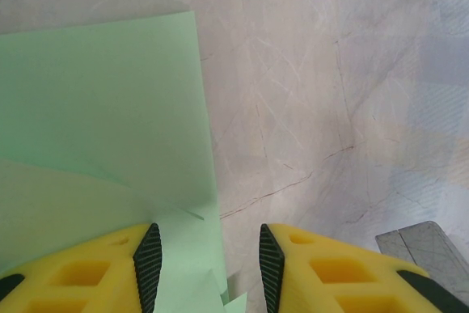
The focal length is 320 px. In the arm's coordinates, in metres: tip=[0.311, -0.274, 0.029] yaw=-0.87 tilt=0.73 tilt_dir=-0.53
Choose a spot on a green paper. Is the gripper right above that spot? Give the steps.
Green paper: at (82, 137)
Spot straight below the gripper: (185, 224)
Gap right in the image: about -0.028 m
Gap up in the image: about 0.034 m
Image right, in the arm's axes = (cos(yaw), sin(yaw)) = (cos(-0.87), sin(-0.87)) = (0.645, -0.764)
Image up, in the arm's axes = (-sin(yaw), cos(yaw)) = (0.764, 0.645)
Move = gap right * image right + gap up * image up = -0.028 * (0.645, -0.764) + 0.034 * (0.764, 0.645) = (0.008, 0.043) m
Target = tip + move = (0.311, -0.274) + (0.008, 0.043) = (0.319, -0.231) m
Distance to move = sqrt(0.008^2 + 0.043^2) = 0.044 m
Lined up (within 0.02 m)? 0.044 >= 0.02, so no
